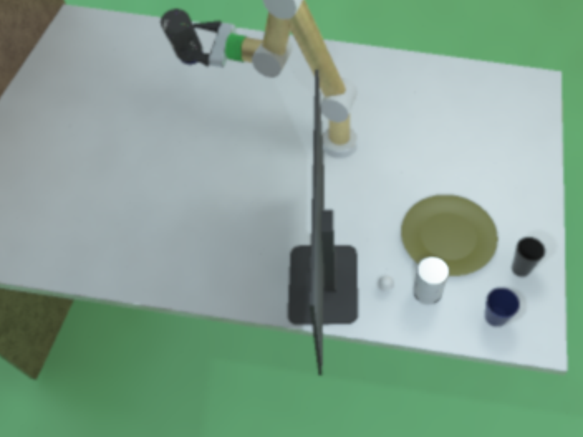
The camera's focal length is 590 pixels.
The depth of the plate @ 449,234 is 1.50 m.
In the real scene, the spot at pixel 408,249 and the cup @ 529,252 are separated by 0.30 m, point to point.
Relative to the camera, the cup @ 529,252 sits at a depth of 1.41 m.
